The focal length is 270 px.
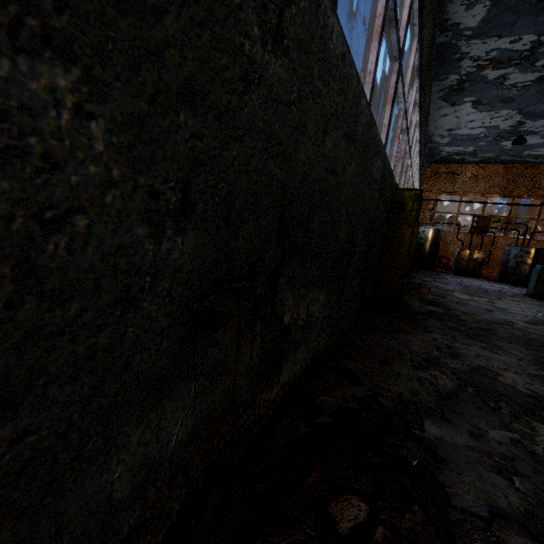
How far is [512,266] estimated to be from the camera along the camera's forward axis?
15.1 metres

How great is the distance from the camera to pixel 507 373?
11.1ft

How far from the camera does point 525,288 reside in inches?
554

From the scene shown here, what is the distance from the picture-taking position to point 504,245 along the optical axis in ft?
54.1

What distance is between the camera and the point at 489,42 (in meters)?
7.14

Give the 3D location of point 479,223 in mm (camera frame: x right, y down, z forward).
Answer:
(12726, -2941, 16656)

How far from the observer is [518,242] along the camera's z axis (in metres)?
16.2

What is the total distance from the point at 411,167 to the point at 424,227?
9992 mm

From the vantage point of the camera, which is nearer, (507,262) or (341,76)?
(341,76)

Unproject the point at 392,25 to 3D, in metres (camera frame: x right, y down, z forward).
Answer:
(1.34, -2.74, 3.02)

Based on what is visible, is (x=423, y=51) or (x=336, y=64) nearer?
(x=336, y=64)

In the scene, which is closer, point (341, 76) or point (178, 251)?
point (178, 251)

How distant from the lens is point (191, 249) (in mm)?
891

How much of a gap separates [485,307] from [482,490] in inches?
296

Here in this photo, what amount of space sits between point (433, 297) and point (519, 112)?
8685 millimetres

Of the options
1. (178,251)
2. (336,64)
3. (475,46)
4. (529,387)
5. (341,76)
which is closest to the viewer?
(178,251)

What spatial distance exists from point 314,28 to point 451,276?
17313mm

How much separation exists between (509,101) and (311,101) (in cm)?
1280

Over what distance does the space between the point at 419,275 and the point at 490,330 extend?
355 inches

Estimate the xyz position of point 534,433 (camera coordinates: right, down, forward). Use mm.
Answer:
(2175, 1343, 2256)

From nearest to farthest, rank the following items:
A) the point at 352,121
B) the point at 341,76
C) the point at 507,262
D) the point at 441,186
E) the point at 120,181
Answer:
the point at 120,181 < the point at 341,76 < the point at 352,121 < the point at 507,262 < the point at 441,186

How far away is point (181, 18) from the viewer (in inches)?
27.8

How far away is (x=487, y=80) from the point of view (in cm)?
871
